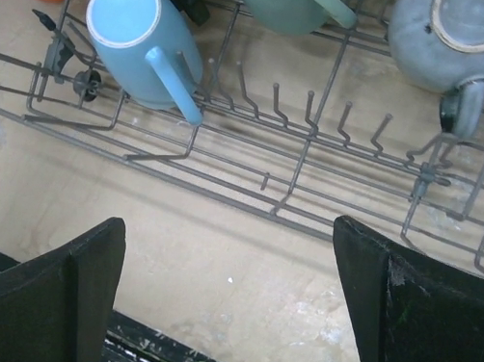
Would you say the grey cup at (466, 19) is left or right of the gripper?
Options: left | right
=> right
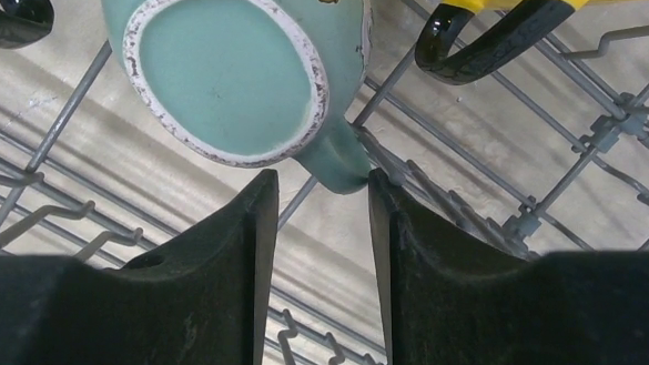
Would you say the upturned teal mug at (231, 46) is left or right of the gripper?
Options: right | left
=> left
